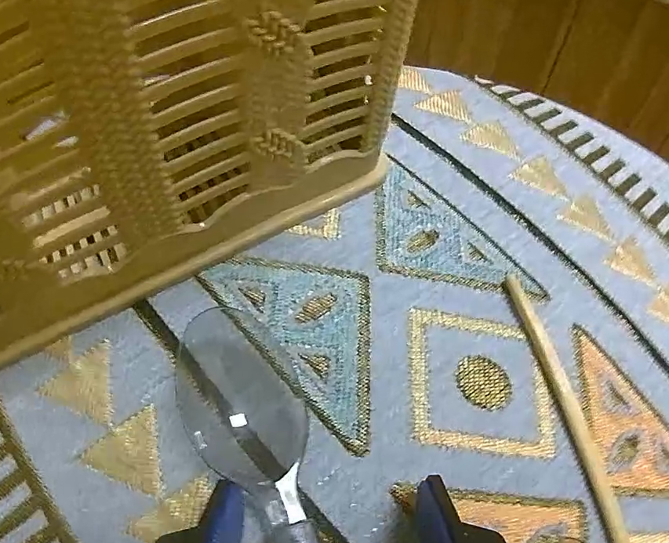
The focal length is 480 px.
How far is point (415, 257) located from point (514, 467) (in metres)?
0.076

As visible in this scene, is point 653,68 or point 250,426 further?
point 653,68

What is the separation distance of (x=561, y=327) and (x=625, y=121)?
755 millimetres

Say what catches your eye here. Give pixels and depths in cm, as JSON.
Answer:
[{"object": "beige slatted utensil basket", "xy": [81, 88], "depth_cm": 8.6}, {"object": "dark wooden handle", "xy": [300, 521], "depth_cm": 11.1}]

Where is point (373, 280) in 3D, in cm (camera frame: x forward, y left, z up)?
(15.6, -1.3, -0.3)

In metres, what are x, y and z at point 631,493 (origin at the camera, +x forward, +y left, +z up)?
(0.121, -0.097, -0.066)

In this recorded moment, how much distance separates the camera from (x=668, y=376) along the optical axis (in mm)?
147

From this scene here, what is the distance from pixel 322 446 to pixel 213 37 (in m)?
0.107

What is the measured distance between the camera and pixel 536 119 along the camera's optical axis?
0.721 feet

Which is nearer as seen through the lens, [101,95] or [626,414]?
[101,95]

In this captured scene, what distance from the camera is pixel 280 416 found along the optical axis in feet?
0.419

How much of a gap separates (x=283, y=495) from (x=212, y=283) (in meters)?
0.070

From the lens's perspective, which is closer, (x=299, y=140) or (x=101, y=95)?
(x=101, y=95)

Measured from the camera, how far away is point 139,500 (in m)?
0.111

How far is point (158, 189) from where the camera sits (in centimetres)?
12.3

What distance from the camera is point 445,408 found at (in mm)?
134

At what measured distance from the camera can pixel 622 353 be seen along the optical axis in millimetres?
150

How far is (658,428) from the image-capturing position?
13.5 centimetres
